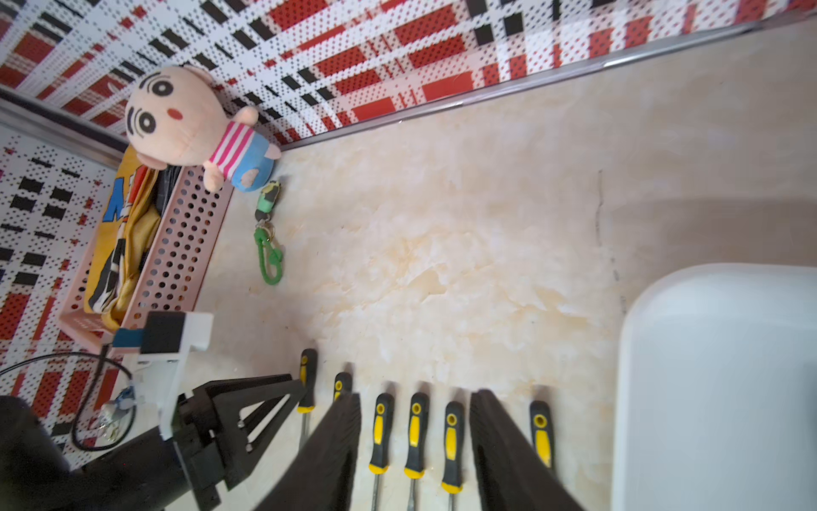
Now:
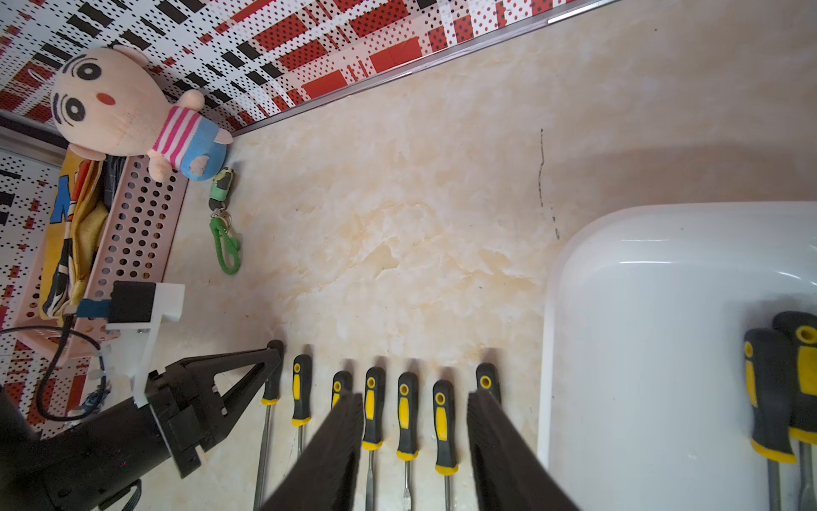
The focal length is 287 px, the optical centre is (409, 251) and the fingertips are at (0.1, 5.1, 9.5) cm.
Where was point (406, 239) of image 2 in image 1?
[455, 266]
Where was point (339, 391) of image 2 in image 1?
[382, 414]
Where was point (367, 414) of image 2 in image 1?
[410, 440]
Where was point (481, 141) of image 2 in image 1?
[536, 176]
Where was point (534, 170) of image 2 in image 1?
[591, 210]
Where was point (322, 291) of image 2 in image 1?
[365, 309]
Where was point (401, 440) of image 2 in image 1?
[446, 472]
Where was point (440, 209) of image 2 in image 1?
[491, 240]
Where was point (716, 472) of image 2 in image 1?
out of view
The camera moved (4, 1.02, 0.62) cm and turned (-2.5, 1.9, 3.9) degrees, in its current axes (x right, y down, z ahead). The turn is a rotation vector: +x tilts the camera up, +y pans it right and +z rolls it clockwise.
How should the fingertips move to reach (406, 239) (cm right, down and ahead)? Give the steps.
Match in image 1: (455, 266)
Lens distortion: small
With the camera's turn undone = (455, 266) rotated by (2.5, -1.9, -3.9) degrees = (446, 251)
Shift in x = 446 - 406 = 40 px
Pixels from centre = 446 - 409 = 37 px
Depth = (focal length × move right - pixels from centre × move ahead) / shift = (287 × 4 - 37 × 0.62) / 40 = (1148 - 22.94) / 40 = 1125.06 / 40 = 28.1 cm
Right of the camera = (x - centre x) × depth / focal length = (406 - 409) × 28.1 / 287 = -0.3 cm
Down from the camera = (y - centre y) × depth / focal length = (239 - 251) × 28.1 / 287 = -1.2 cm
Offset = (right, down, depth) - fingertips = (-0.3, -1.2, 28.1) - (0.1, 5.1, 9.5) = (-0.4, -6.3, 18.6) cm
If I closed now, would that point be between the fingertips? no
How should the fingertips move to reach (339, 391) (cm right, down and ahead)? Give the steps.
Match in image 1: (382, 414)
Lens distortion: small
With the camera's turn undone = (382, 414) rotated by (2.5, -1.9, -3.9) degrees = (384, 400)
Shift in x = 384 - 339 = 45 px
Pixels from centre = 384 - 409 = -25 px
Depth = (focal length × move right - pixels from centre × move ahead) / shift = (287 × 4 - (-25) × 0.62) / 45 = (1148 - (-15.5)) / 45 = 1163.5 / 45 = 25.9 cm
Right of the camera ≈ -6.4 cm
Down from the camera ≈ 11.9 cm
Offset = (right, down, depth) - fingertips = (-6.4, 11.9, 25.9) - (0.1, 5.1, 9.5) = (-6.5, 6.8, 16.4) cm
If I closed now, would that point be between the fingertips? no
